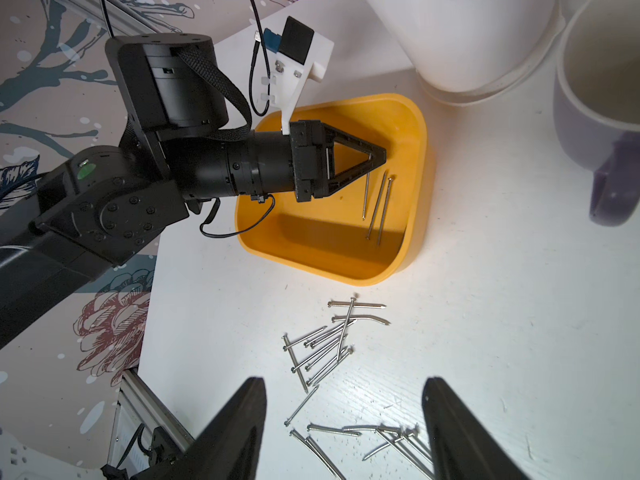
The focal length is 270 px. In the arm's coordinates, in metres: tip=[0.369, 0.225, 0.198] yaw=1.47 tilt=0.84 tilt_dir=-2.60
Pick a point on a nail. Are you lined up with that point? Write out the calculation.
Nail: at (314, 391)
Going straight down, the gripper lands at: (457, 329)
Gap right in the image ~ -0.171 m
Gap up in the image ~ -0.082 m
Image right, in the arm's axes = (cos(yaw), sin(yaw)) = (cos(1.47), sin(1.47)) = (0.101, 0.995)
Image up, in the arm's axes = (-sin(yaw), cos(yaw)) = (-0.995, 0.101)
Move = gap right * image right + gap up * image up = -0.171 * (0.101, 0.995) + (-0.082) * (-0.995, 0.101) = (0.064, -0.178) m
Goal = tip + move = (0.369, 0.225) + (0.064, -0.178) = (0.433, 0.047) m
Distance to move = sqrt(0.064**2 + (-0.178)**2) = 0.189 m
Lined up (within 0.02 m)? 0.189 >= 0.02, so no
